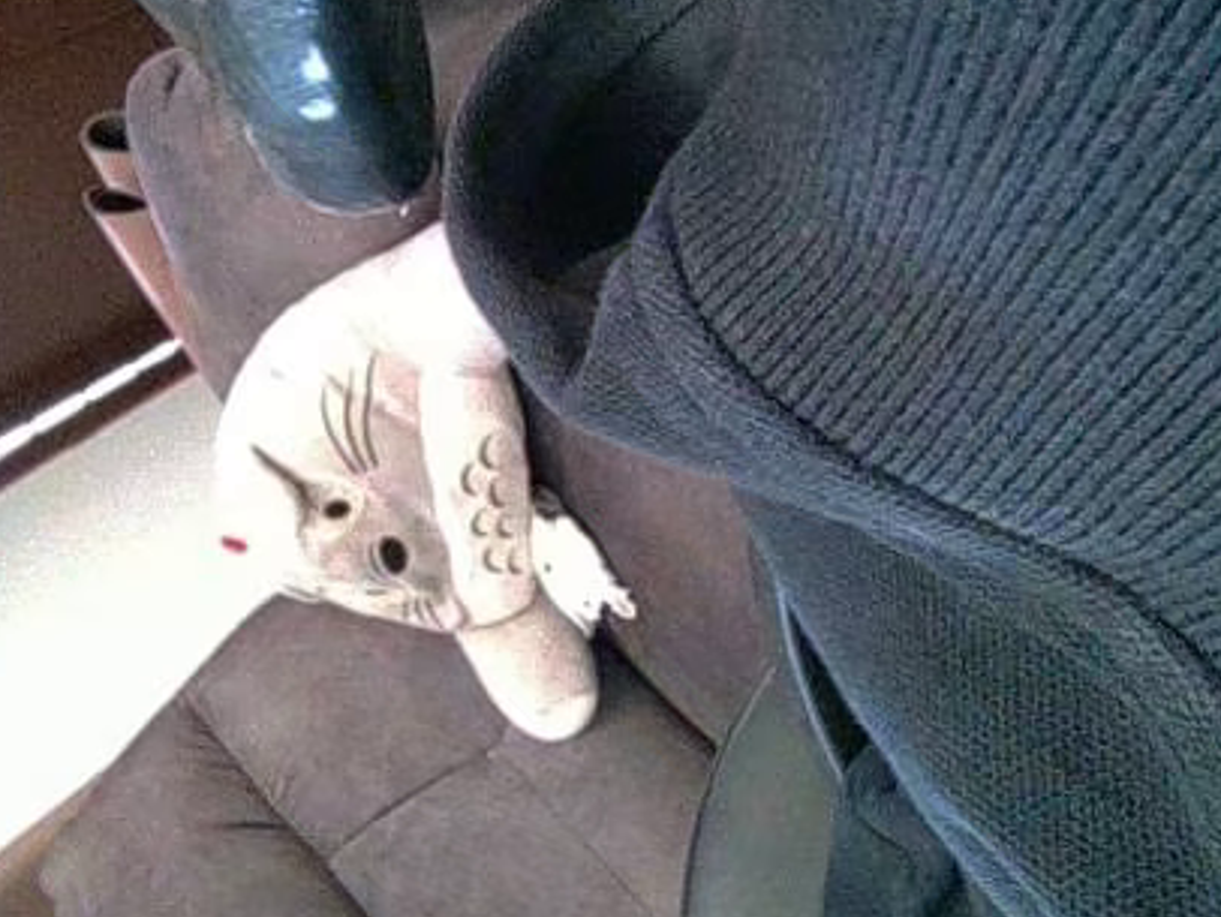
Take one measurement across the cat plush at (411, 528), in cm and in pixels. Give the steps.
Physical size ≈ 19.2 cm
Edges: (283, 595), (529, 467)
Apparent size = √((529 − 283)² + (595 − 467)²) = 277 px
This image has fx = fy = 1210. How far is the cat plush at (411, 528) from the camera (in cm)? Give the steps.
Depth = focal length × physical size ÷ apparent size = 1210 × 19.2 ÷ 277 = 83.9 cm
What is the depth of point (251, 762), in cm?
100.5
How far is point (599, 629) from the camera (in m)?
0.938
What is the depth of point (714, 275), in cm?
7.1
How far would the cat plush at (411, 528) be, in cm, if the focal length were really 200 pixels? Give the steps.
Depth = focal length × physical size ÷ apparent size = 200 × 19.2 ÷ 277 = 13.9 cm
